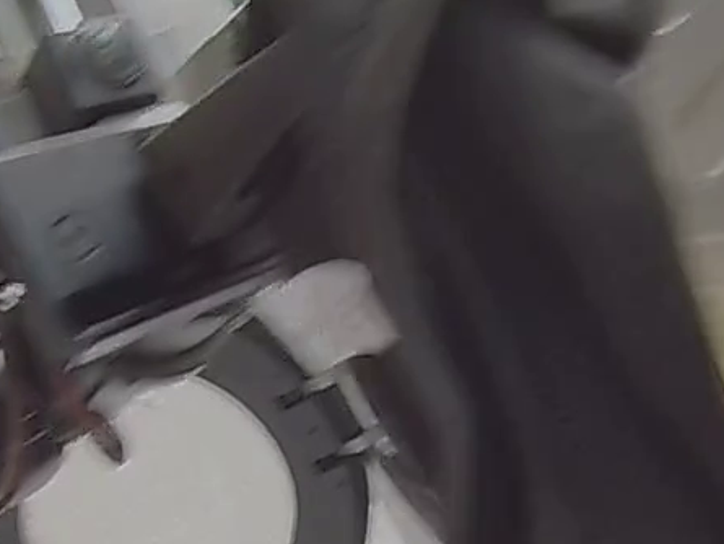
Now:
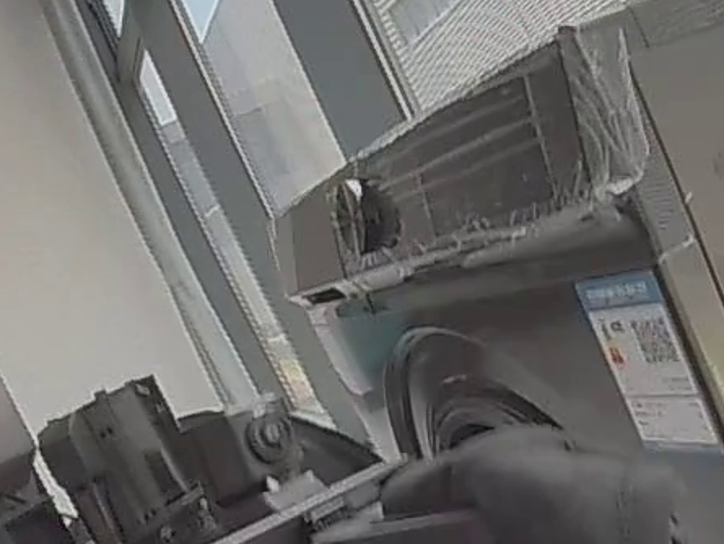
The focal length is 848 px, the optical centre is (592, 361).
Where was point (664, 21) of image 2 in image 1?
out of view
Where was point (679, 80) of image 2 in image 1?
out of view
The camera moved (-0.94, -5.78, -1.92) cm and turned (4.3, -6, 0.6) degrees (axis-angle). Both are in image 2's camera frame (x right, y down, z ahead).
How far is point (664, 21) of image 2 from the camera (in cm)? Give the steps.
In image 1: out of view, so can't triangulate
Estimated depth ≈ 40.1 cm
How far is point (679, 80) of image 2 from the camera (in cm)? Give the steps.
In image 1: out of view, so can't triangulate
Estimated depth ≈ 40.5 cm
